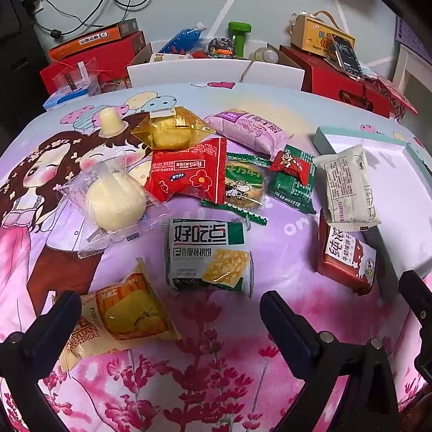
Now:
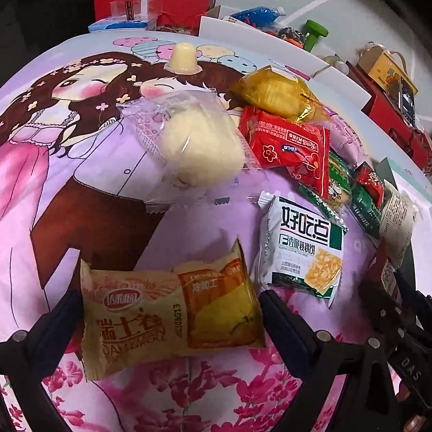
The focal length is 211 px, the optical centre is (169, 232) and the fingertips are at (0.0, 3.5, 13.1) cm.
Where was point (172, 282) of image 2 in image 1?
[91, 296]
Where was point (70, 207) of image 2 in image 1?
[47, 266]
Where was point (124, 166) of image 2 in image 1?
[74, 229]
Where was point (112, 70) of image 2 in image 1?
[60, 152]
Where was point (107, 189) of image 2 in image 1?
[66, 248]
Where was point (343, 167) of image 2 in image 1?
[255, 162]
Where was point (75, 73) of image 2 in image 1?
[36, 161]
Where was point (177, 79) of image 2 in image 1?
[106, 144]
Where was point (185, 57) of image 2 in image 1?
[109, 122]
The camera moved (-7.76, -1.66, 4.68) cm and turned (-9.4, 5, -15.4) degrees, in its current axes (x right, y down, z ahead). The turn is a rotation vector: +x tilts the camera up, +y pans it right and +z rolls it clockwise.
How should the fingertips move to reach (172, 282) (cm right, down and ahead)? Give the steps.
Match in image 1: (91, 296)
Lens distortion: too large to triangulate
Depth ≈ 9.2 cm
Right of the camera = (x − centre x) × depth ÷ focal length = (172 − 169) × 9.2 ÷ 211 = 0.1 cm
Down from the camera = (y − centre y) × depth ÷ focal length = (282 − 232) × 9.2 ÷ 211 = 2.2 cm
Offset = (right, down, depth) − fingertips = (0.1, 2.2, 9.2) − (0.0, 3.5, 13.1) = (0.1, -1.3, -3.9) cm
Between the fingers? no
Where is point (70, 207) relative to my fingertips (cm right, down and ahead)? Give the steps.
Match in image 1: (47, 266)
Lens distortion: too large to triangulate
Depth ≈ 13.7 cm
Right of the camera ≈ -7.0 cm
Down from the camera ≈ -1.7 cm
Offset = (right, down, depth) − fingertips = (-7.0, -1.7, 13.7) − (0.0, 3.5, 13.1) = (-7.0, -5.2, 0.6) cm
Between the fingers? no
